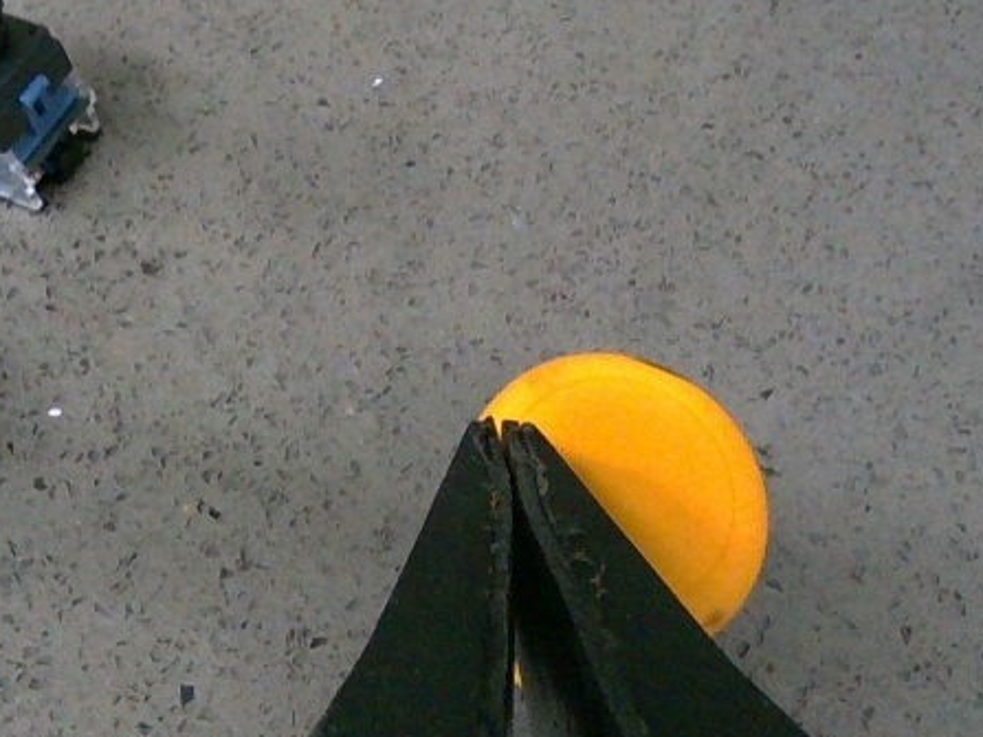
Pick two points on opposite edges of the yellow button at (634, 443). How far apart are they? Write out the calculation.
True span: about 3.5 cm
Edges: (548, 362), (762, 564)
Apparent span = sqrt((762 - 548)^2 + (564 - 362)^2) = 294 px
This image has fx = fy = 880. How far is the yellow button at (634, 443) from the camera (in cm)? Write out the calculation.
Depth = focal length * true span / apparent span = 880 * 3.5 / 294 = 10.5 cm
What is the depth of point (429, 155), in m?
0.234
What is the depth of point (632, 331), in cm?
20.7
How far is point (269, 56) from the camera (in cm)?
25.2
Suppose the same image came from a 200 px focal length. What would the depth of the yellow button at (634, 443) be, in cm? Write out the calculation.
Depth = focal length * true span / apparent span = 200 * 3.5 / 294 = 2.4 cm
